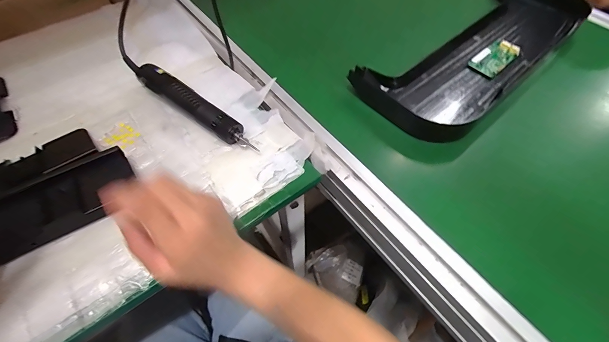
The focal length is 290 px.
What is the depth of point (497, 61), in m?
0.51
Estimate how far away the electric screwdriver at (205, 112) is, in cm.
42.8
